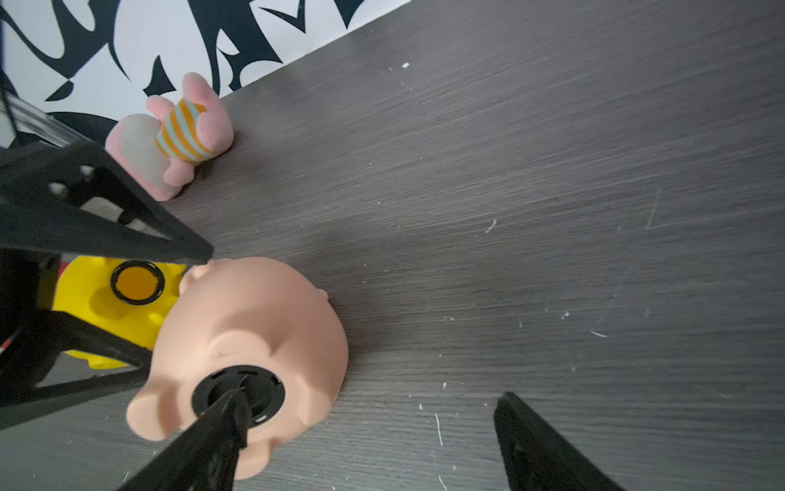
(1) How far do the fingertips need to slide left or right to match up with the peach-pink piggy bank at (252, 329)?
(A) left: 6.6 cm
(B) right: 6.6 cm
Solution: A
